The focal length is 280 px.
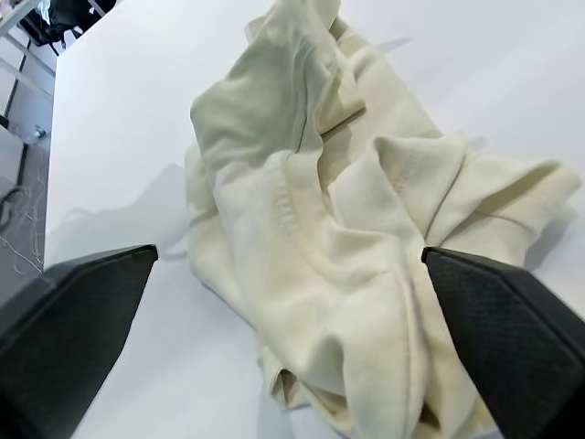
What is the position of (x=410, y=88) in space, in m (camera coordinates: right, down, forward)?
(0.078, -0.097, 0.184)

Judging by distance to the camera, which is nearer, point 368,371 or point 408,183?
point 368,371

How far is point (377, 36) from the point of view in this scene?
21.8cm

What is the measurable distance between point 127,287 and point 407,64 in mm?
218

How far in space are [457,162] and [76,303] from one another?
5.44 inches

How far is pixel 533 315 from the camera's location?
56mm

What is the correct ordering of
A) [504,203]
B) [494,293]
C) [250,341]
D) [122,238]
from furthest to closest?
1. [122,238]
2. [250,341]
3. [504,203]
4. [494,293]

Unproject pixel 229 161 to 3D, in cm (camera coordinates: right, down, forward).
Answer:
(-3.9, -4.6, 17.5)

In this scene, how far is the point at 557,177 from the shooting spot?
0.102 m

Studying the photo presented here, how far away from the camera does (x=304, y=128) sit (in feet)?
0.563

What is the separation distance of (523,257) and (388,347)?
0.069 metres

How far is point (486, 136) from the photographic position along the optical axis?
0.150 meters

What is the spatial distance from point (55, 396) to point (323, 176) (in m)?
0.157

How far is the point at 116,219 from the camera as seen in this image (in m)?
0.248

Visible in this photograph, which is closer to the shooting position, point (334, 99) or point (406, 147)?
point (406, 147)

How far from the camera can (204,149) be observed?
17.9 cm

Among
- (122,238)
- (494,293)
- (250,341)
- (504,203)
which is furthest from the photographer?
(122,238)

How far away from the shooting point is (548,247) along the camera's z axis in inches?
4.72

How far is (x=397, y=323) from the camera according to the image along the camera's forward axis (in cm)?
8.8

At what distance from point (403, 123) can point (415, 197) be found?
0.222 ft

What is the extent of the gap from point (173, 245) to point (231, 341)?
0.306 ft

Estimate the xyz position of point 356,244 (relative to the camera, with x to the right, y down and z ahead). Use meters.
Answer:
(0.028, 0.004, 0.121)
